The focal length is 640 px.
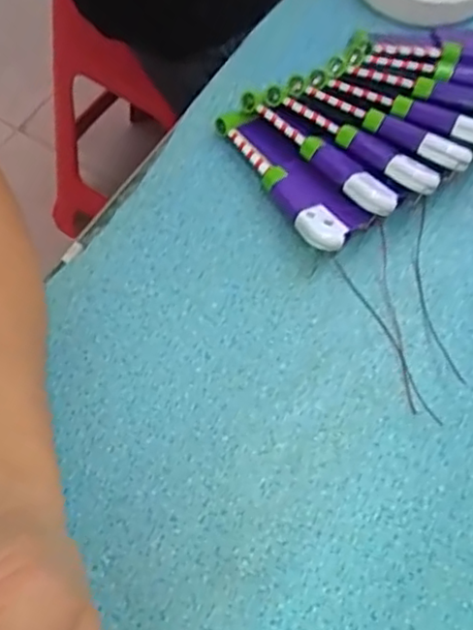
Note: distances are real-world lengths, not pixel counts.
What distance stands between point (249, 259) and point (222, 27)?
49.2 centimetres

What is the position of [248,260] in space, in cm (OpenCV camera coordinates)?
(0.5, -3.1, 40.6)

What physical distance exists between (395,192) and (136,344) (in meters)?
0.182

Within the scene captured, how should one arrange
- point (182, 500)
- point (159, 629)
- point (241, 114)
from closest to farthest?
point (159, 629), point (182, 500), point (241, 114)

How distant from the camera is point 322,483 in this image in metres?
0.338

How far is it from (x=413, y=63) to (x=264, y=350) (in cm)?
22.5

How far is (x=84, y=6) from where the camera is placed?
77.8cm

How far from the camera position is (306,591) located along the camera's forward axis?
30.9 cm

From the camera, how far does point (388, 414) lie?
1.197 ft

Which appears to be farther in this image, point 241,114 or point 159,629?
point 241,114

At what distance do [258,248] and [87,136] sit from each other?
3.956 ft

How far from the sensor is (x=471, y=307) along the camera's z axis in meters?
0.410

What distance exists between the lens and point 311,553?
0.319m

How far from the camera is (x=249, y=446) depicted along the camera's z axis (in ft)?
1.122

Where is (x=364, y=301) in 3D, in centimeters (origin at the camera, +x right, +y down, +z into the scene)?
(7.4, -0.5, 40.0)

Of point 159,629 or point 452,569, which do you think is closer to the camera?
point 159,629

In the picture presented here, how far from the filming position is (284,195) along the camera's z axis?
16.18 inches

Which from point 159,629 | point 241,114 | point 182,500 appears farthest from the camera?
point 241,114

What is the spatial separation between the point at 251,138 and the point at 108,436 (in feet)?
0.720

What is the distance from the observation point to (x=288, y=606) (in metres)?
0.304

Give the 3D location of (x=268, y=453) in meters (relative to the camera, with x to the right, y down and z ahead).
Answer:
(0.016, 0.076, 0.342)

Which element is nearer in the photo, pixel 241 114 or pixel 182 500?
pixel 182 500
